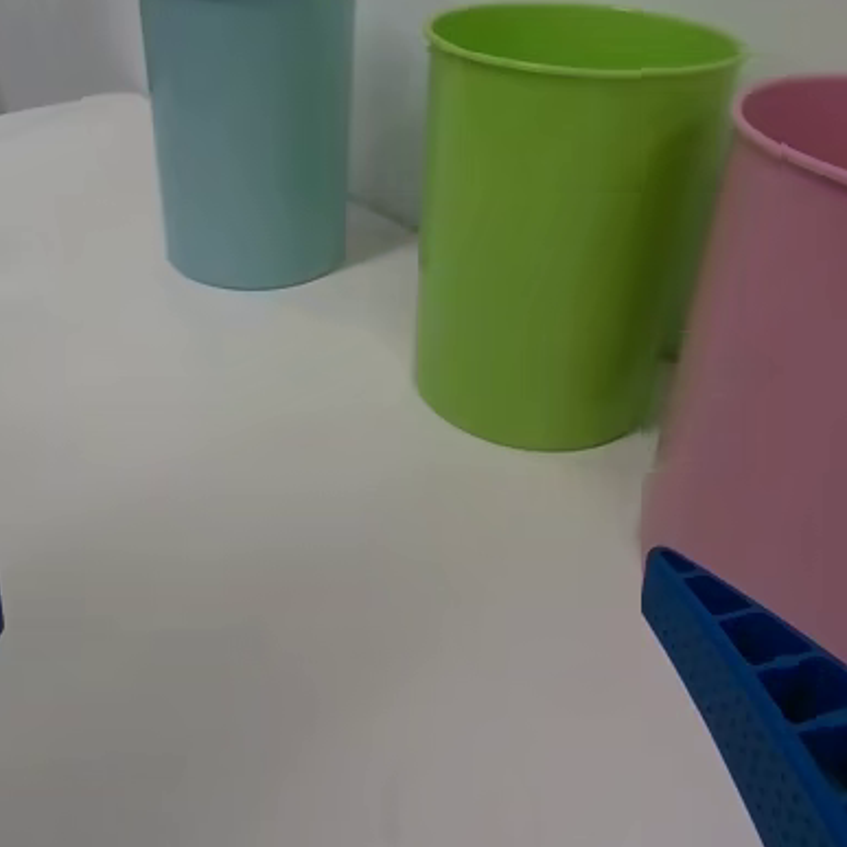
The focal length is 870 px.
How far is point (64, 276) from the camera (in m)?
0.68
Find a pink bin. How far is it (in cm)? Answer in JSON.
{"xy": [753, 456], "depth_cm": 34.8}
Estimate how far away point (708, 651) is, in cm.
11.9
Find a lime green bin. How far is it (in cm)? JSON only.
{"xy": [565, 193], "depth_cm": 41.8}
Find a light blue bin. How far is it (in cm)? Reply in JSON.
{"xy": [250, 86], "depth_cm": 58.1}
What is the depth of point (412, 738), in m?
0.35
